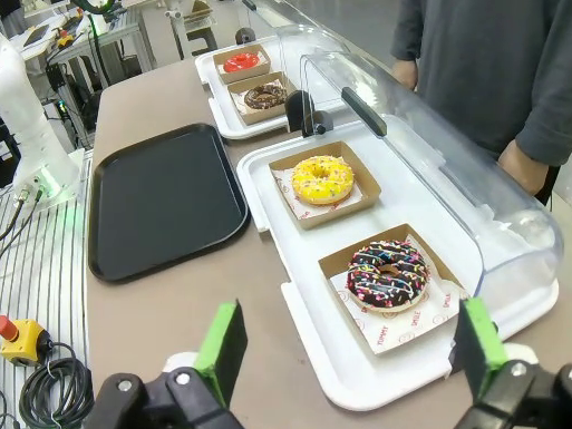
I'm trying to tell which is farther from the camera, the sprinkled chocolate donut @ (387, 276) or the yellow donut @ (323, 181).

the yellow donut

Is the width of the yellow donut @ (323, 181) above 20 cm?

no

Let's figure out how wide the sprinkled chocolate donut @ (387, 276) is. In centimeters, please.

roughly 9 cm

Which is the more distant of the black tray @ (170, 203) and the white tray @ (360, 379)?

the black tray

